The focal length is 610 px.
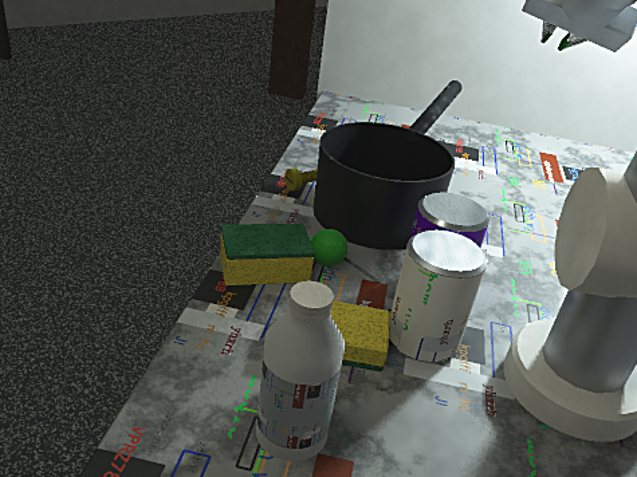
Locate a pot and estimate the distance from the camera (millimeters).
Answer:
(388,156), 854 millimeters

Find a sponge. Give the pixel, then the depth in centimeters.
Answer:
[266,253], 63.6 centimeters

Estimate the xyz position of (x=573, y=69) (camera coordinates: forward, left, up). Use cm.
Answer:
(107.9, -45.0, 29.9)

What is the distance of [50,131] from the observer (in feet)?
8.130

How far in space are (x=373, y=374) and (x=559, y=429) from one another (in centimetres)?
17.0

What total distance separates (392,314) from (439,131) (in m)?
0.582

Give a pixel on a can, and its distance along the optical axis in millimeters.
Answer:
(435, 295), 539 millimeters

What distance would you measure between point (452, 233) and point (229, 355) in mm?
238

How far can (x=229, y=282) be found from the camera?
2.115 feet

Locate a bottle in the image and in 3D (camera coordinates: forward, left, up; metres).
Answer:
[299, 375], at (0.423, 0.013, -0.095)

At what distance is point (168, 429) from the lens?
1.594 feet

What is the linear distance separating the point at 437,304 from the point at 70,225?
166.3 centimetres

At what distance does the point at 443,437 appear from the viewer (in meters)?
0.510

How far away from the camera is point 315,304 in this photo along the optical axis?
1.350ft

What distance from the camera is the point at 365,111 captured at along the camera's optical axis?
1.128m

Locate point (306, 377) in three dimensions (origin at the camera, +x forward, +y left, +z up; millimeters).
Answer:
(424, 8, -96)

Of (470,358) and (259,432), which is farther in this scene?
(470,358)

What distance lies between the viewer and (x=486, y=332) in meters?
0.634

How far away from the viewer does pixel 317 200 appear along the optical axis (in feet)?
2.549
